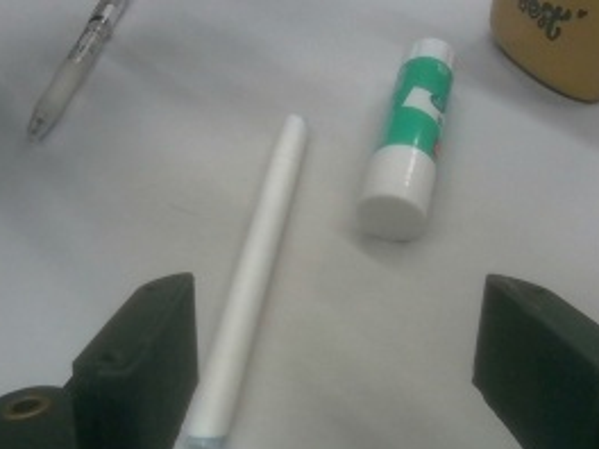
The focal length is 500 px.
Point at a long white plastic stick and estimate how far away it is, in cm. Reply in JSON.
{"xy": [255, 282], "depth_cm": 18.0}
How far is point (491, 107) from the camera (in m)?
0.227
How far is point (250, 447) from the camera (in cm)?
15.3
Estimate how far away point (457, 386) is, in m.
0.158
